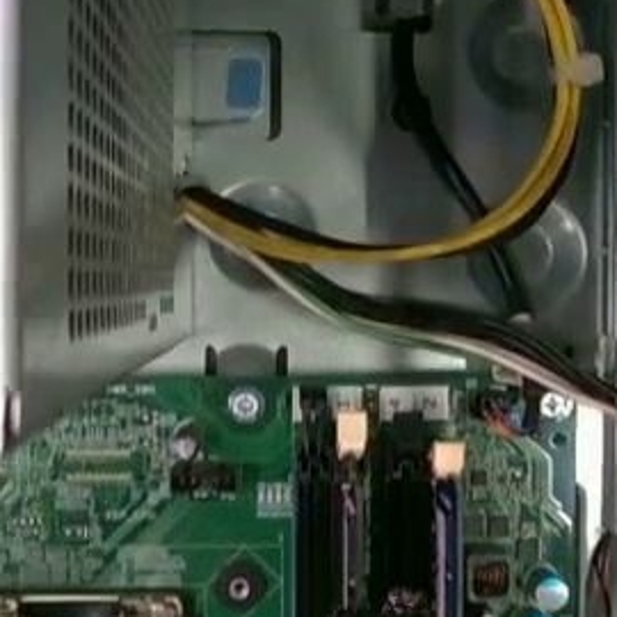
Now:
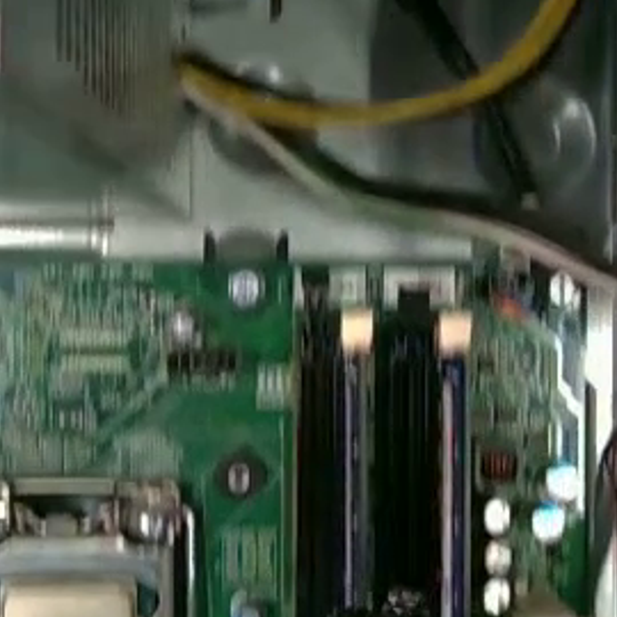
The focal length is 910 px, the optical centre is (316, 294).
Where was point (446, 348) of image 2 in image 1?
[440, 471]
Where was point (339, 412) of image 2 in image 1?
[336, 528]
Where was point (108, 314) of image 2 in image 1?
[112, 430]
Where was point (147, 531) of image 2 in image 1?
out of view
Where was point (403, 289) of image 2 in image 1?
[398, 409]
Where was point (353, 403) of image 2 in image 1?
[349, 520]
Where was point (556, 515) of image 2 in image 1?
out of view
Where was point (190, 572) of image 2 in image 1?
out of view
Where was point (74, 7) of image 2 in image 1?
[84, 281]
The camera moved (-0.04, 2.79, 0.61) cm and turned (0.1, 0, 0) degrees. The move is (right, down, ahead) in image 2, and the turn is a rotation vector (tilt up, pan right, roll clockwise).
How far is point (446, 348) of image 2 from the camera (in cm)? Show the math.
Same point in image 1: (440, 471)
Lens distortion: small
Corrected for the turn = (440, 471) rotated by (-0.1, 0, 0) degrees = (440, 473)
Disparity in y = 473 - 348 = 125 px
Pixels from centre = 473 - 294 = 179 px
Depth = (focal length · move down - pixels from centre · move ahead) / disparity = (910 · 2.79 - 179 · 0.61) / 125 = (2538.9 - 109.19) / 125 = 2429.71 / 125 = 19.4 cm
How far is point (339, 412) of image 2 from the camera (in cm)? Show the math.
Same point in image 1: (336, 528)
Lens distortion: small
Corrected for the turn = (336, 528) rotated by (-0.1, 0, 0) degrees = (336, 530)
Disparity in y = 530 - 412 = 118 px
Pixels from centre = 530 - 294 = 236 px
Depth = (focal length · move down - pixels from centre · move ahead) / disparity = (910 · 2.79 - 236 · 0.61) / 118 = (2538.9 - 143.96) / 118 = 2394.94 / 118 = 20.3 cm
